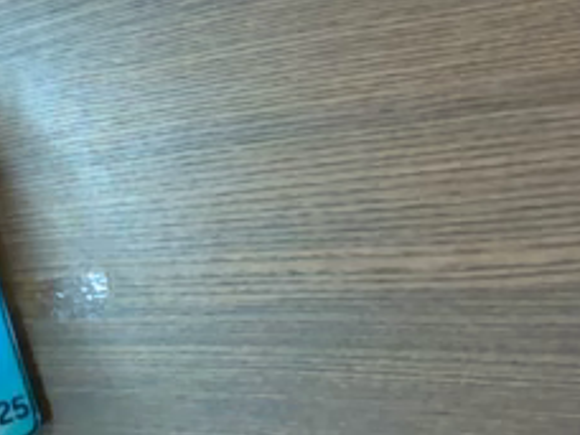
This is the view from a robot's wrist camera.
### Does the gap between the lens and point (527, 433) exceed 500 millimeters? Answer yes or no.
no

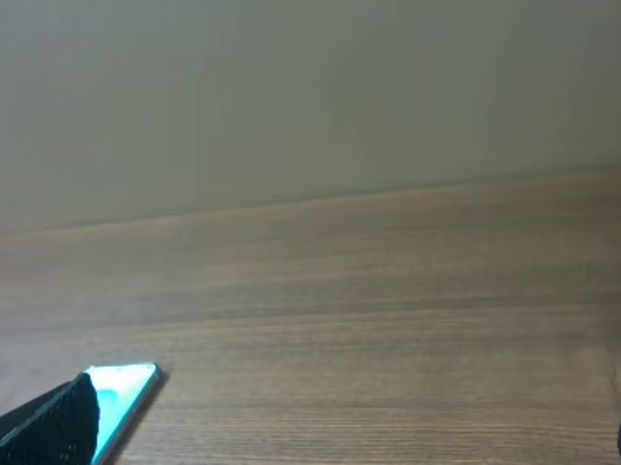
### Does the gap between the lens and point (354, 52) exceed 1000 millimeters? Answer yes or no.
no

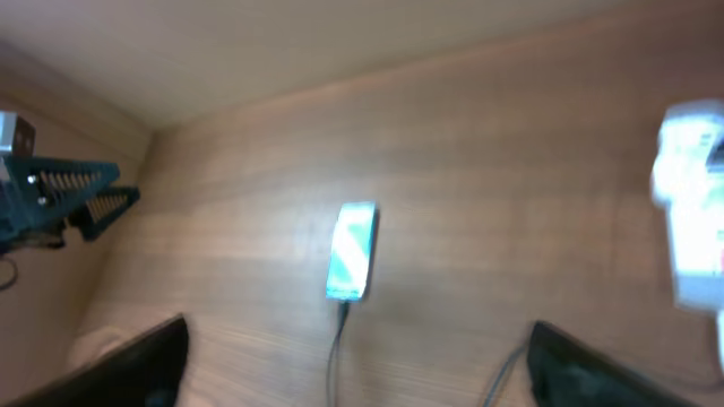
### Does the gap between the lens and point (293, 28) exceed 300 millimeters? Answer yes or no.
yes

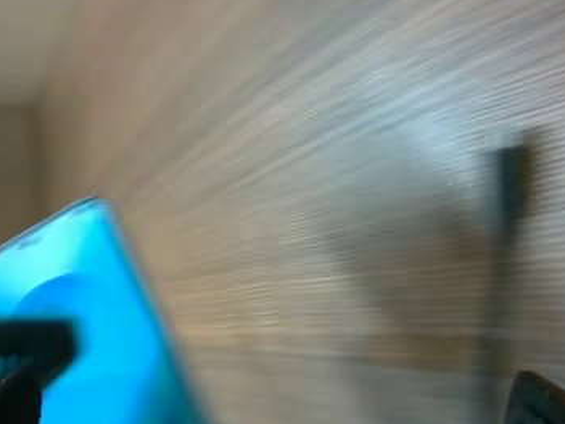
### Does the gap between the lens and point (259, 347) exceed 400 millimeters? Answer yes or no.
no

